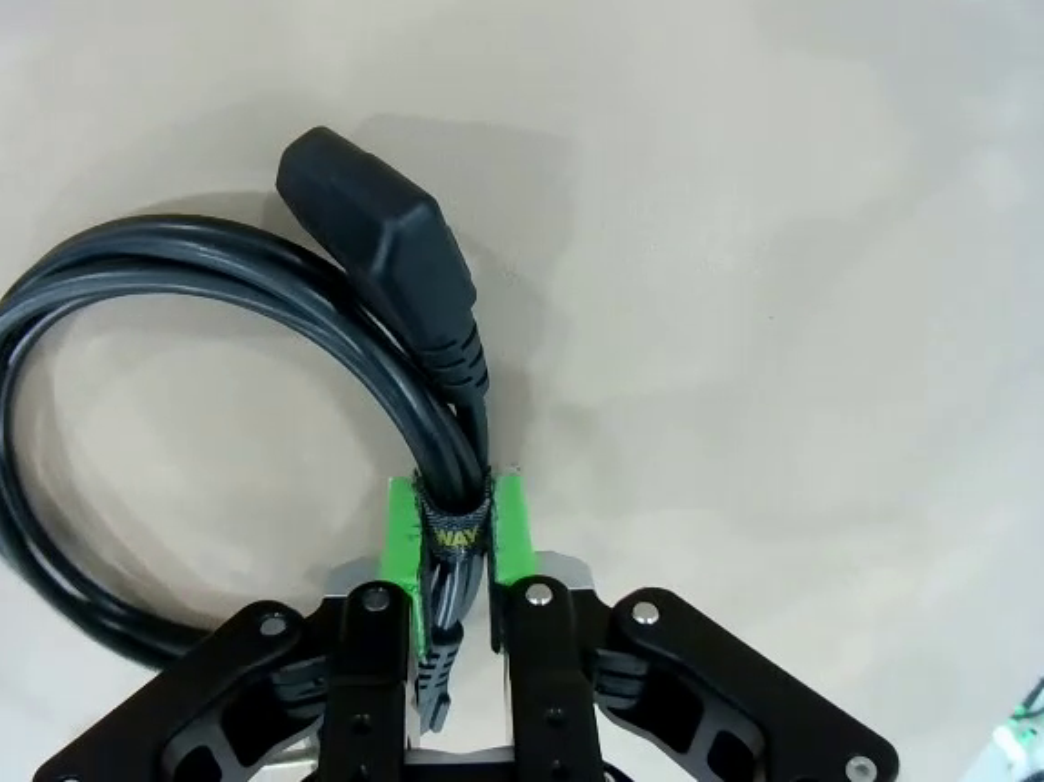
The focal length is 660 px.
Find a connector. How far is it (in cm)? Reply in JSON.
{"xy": [382, 228], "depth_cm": 10.0}
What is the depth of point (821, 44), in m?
0.121
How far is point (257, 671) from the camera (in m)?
0.086
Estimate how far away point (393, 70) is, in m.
0.123
